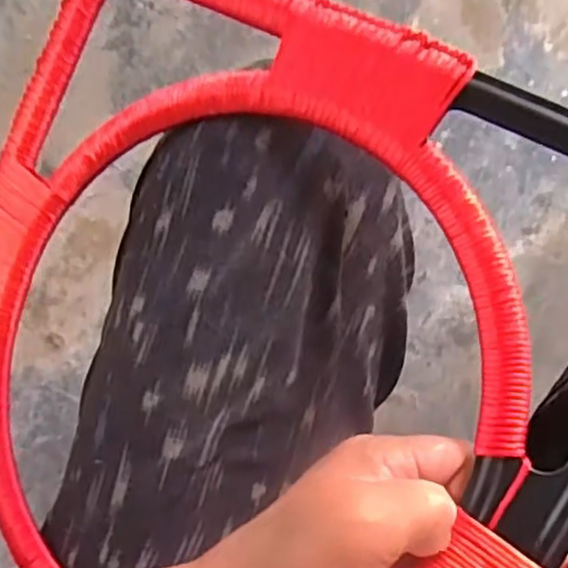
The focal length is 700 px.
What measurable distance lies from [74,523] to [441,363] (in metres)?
0.481

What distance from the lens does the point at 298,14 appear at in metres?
0.320

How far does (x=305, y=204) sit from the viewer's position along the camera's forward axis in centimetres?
31.8

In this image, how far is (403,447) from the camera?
271mm

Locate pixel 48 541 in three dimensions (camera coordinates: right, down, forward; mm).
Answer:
(-116, 128, 334)

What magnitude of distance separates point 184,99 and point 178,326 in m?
0.106

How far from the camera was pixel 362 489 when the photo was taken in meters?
0.235

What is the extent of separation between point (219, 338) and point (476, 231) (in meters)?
0.119

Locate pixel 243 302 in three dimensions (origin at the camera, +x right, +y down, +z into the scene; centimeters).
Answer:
(-1.7, 1.0, 31.2)

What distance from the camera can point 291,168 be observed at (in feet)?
1.053

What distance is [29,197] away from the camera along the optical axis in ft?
1.216

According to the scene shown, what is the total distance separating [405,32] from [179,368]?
0.171m

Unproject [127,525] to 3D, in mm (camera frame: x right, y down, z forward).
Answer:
(-71, 111, 308)

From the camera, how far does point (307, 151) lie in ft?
1.065

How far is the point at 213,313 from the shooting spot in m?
0.312

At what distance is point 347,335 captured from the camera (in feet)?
1.112
